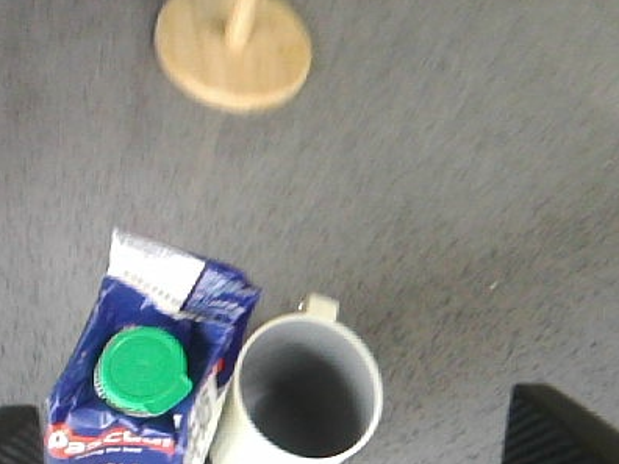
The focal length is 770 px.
Input: Any idea how far the upright milk near (x=147, y=410) is from the spot at pixel (x=500, y=228)? [mm] Tell me briefly.
Output: roughly 426 millimeters
Input: Which is nearer in depth, the spot at pixel (x=404, y=342) or the upright milk near (x=147, y=410)? Tell me briefly.
Output: It looks like the upright milk near (x=147, y=410) is nearer.
Input: If I'm looking through this camera, how far away is the spot at pixel (x=500, y=228)? [mm] Tell me briefly.
Output: It's roughly 643 millimeters from the lens.
Input: How far is the spot at pixel (x=316, y=283) from where the picture was taken? [mm] Tell me briefly.
Output: Maybe 563 millimeters.
